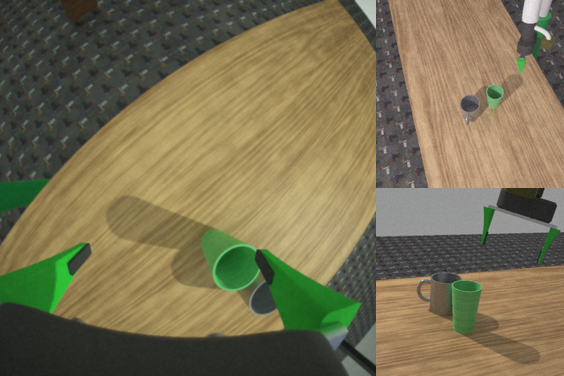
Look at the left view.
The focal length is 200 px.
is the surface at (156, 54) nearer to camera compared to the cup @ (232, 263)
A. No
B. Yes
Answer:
A. No
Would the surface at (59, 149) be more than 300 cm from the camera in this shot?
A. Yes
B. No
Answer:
B. No
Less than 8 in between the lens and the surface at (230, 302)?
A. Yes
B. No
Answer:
B. No
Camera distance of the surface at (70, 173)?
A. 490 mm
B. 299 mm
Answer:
B. 299 mm
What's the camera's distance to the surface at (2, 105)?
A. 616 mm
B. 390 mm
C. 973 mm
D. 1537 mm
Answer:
C. 973 mm
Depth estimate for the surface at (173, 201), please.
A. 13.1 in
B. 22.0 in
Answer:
A. 13.1 in
